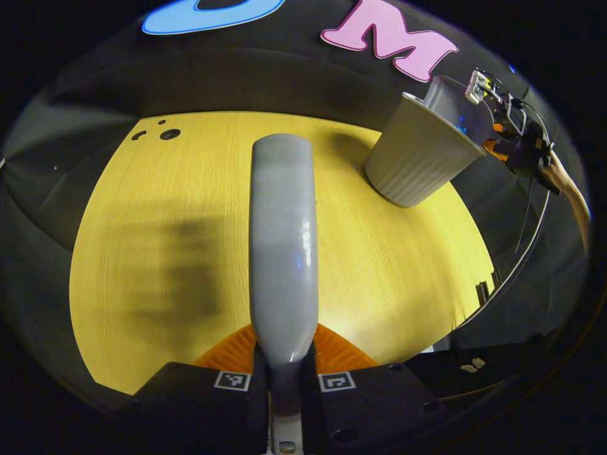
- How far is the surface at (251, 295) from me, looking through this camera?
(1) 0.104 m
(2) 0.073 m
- 1
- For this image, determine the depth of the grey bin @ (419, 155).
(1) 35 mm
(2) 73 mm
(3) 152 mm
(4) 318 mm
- 4
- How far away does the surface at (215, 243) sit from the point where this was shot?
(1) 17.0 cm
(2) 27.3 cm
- 2
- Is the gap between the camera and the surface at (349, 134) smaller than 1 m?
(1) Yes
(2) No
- 1
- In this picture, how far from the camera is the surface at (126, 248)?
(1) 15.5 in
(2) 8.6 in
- 2
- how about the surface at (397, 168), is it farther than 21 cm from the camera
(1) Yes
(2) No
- 1
